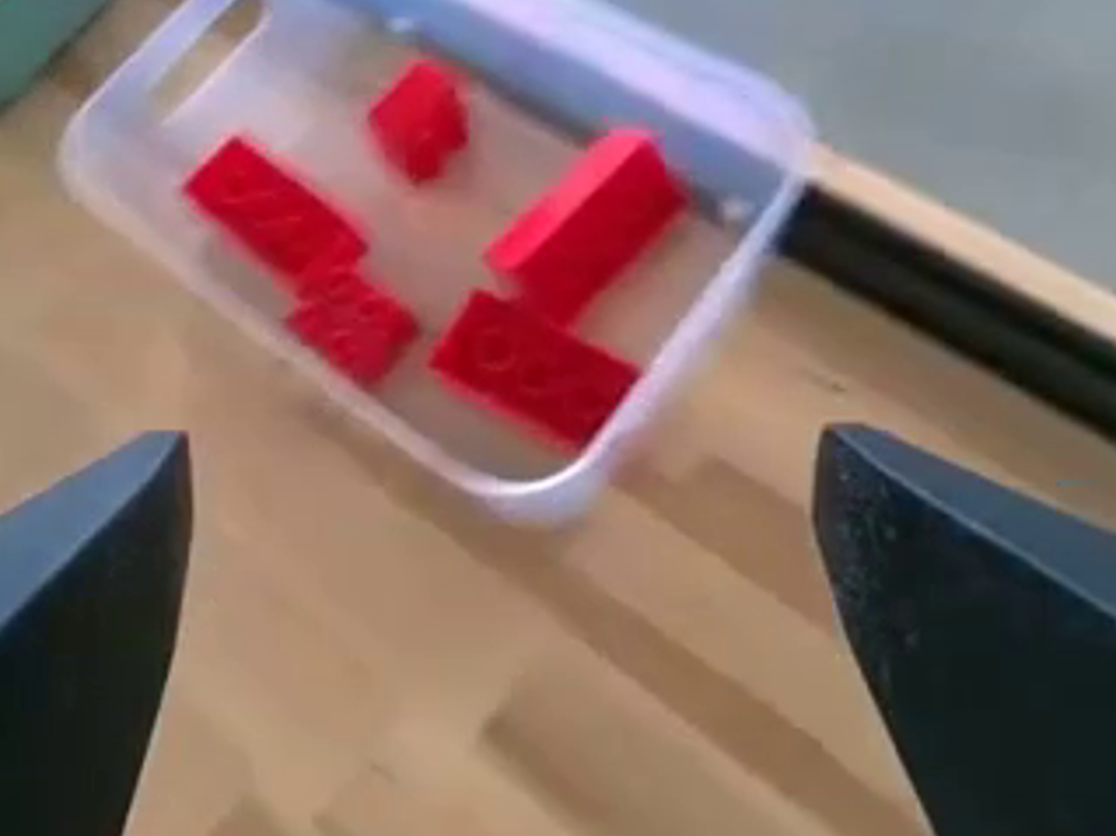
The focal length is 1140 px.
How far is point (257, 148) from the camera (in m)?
0.41
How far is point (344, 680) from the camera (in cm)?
34.3
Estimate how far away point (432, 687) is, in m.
0.34
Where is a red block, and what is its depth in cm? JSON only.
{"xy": [512, 362], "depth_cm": 35.2}
